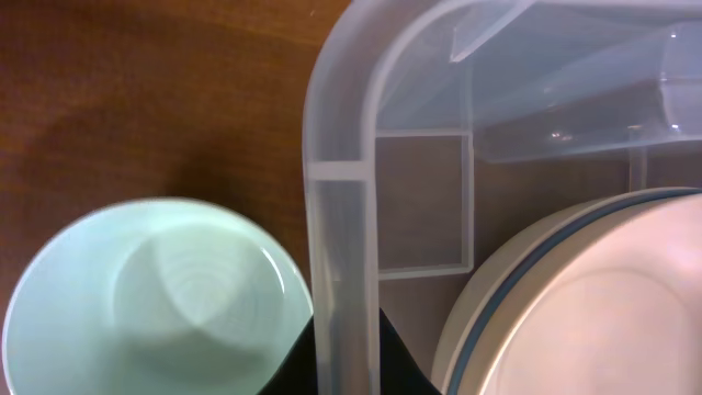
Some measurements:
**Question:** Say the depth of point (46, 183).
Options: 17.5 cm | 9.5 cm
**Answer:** 17.5 cm

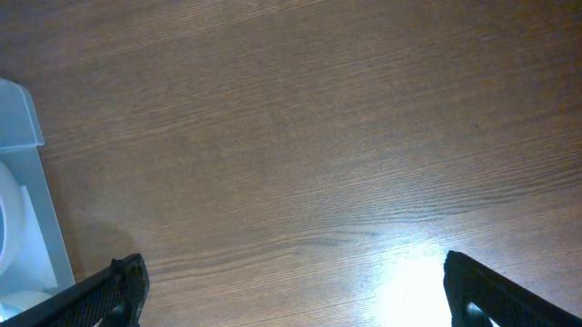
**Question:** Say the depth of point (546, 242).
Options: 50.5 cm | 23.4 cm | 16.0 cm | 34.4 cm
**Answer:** 34.4 cm

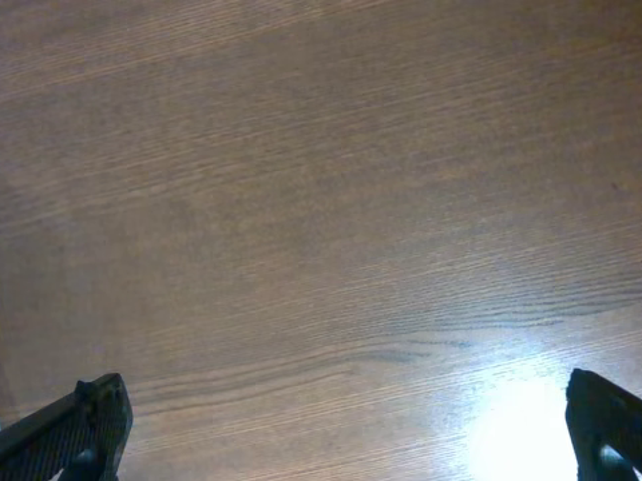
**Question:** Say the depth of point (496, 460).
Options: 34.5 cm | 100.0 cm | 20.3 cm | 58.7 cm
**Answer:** 34.5 cm

